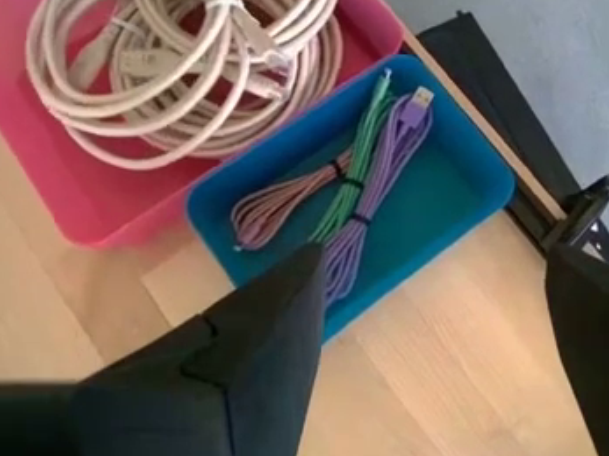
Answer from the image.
Is the pink bin at [113, 206] on the gripper's right or left side? -> left
Would the hand remain short of the pink bin at [113, 206] following a 12 centimeters forward move along its axis? Reply YES or NO. -> YES
my fingertips and the blue bin at [451, 190]: how far apart? -> 32.6 centimeters
